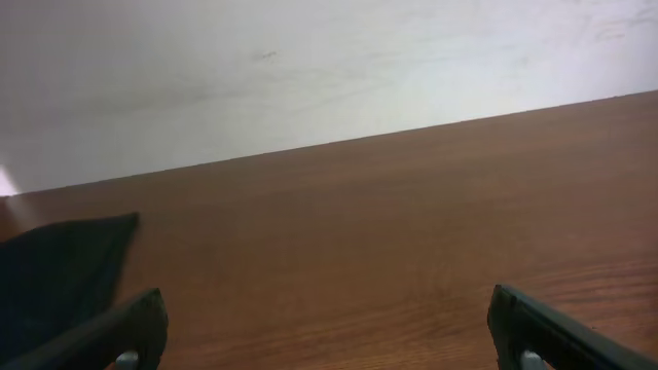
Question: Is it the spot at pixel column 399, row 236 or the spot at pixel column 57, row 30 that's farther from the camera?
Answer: The spot at pixel column 57, row 30 is deeper.

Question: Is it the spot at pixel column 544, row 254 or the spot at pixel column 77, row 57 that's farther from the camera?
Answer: The spot at pixel column 77, row 57 is deeper.

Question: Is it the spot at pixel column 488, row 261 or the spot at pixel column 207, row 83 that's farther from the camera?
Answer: The spot at pixel column 207, row 83 is deeper.

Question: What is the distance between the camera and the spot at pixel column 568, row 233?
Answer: Close to 34.7 centimeters.

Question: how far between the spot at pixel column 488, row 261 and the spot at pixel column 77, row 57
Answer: roughly 66.1 centimeters

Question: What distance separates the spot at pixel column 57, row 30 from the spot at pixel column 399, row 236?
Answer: I'd say 59.7 centimeters.

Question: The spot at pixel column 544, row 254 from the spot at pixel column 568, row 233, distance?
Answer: Best guess: 4.7 centimeters.

